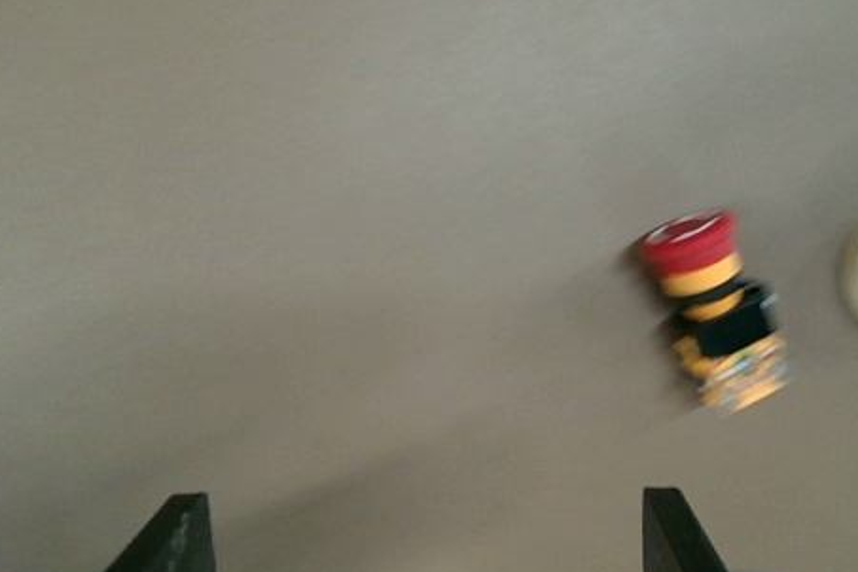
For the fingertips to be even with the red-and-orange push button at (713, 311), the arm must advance 13.5 cm.
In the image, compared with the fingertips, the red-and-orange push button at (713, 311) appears higher.
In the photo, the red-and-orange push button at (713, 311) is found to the right of the gripper.
